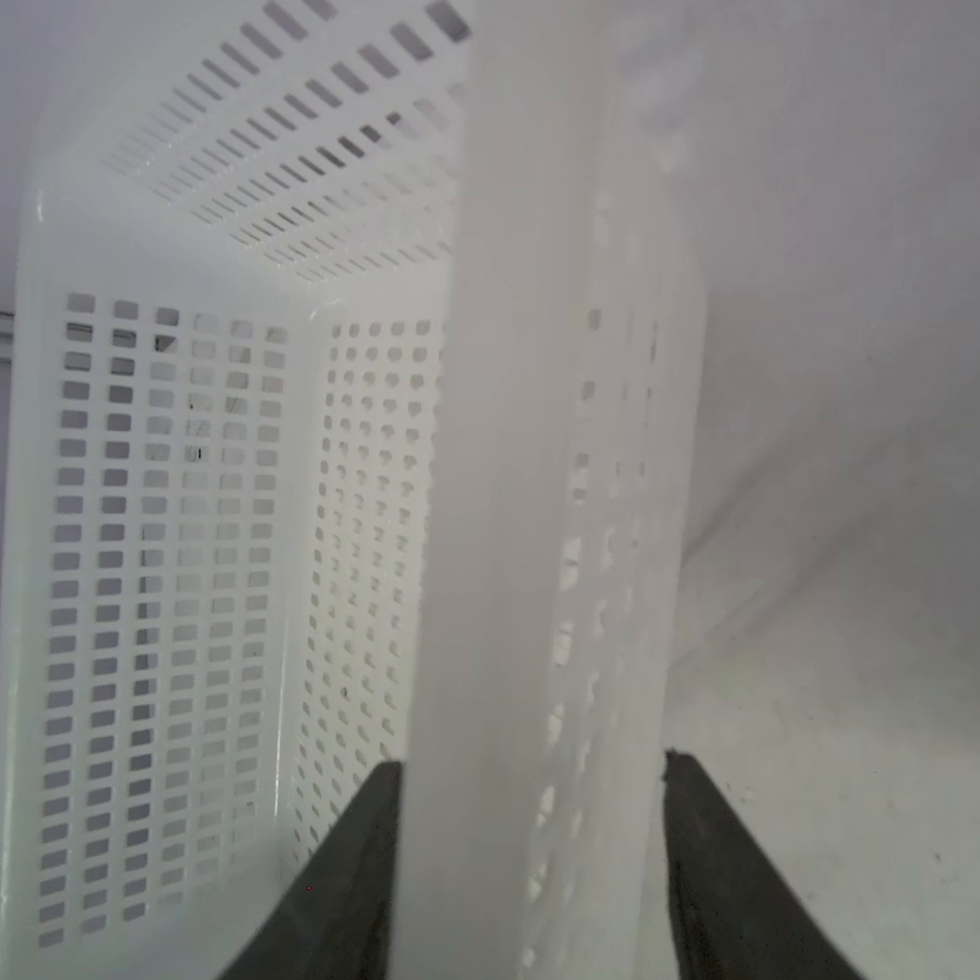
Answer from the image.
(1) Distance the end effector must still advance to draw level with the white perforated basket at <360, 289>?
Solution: 0.152 metres
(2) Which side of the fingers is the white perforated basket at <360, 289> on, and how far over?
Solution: 0.059 metres to the left
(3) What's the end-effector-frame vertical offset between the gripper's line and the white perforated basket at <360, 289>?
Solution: 0.045 metres up
